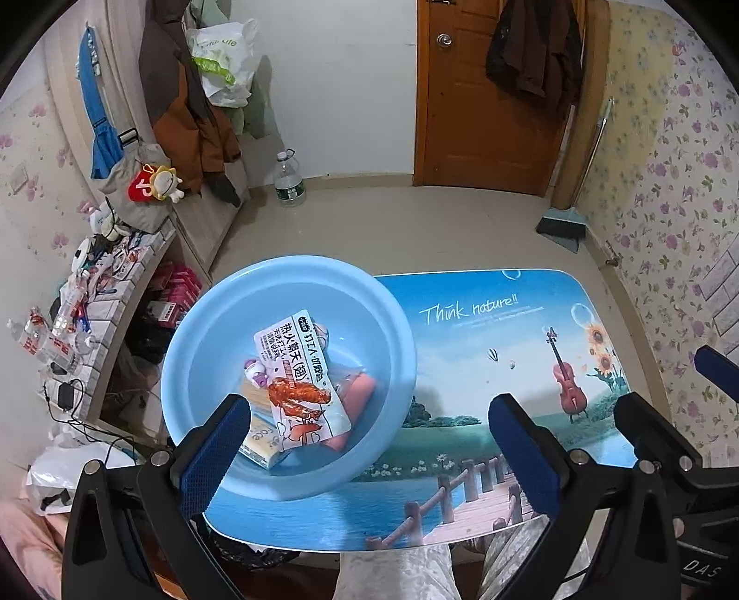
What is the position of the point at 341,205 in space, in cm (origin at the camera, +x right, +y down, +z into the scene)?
(-15.4, -52.3, 151.3)

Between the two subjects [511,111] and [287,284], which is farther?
[511,111]

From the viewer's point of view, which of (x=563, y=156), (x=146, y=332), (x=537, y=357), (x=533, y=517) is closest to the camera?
(x=533, y=517)

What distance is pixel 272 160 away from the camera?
57.25 inches

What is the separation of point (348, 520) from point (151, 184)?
3.226ft

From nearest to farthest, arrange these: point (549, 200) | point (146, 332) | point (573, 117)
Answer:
point (146, 332) < point (573, 117) < point (549, 200)

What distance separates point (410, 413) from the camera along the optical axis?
0.298 m

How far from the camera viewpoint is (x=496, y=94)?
1.099 metres

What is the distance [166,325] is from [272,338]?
886mm

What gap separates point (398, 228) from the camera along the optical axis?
137.2 centimetres

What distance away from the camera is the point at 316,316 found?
34.8 centimetres

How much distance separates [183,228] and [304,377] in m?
1.015

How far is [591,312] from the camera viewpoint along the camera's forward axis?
37.2 cm

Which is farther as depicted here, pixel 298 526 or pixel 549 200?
pixel 549 200

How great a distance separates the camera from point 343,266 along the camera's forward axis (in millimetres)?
310

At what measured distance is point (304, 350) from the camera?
0.301m

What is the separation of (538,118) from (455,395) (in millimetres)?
1657

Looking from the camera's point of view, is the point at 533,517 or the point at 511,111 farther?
the point at 511,111

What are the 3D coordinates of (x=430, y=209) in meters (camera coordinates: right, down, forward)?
(0.328, -0.493, 1.465)

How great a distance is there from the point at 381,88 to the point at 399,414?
4.891ft

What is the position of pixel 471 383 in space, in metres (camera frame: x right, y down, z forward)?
(0.122, 0.100, 0.317)

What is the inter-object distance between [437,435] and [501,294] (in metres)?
0.234

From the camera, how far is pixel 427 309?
389 millimetres
